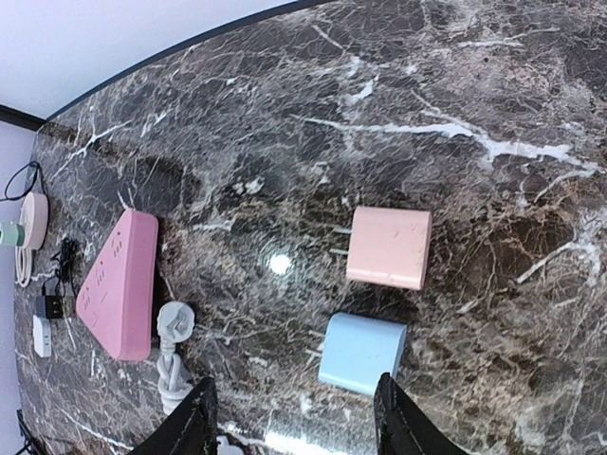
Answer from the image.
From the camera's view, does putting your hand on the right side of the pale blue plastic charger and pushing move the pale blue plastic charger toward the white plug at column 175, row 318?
Yes
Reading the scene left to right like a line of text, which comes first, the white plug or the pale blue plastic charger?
The white plug
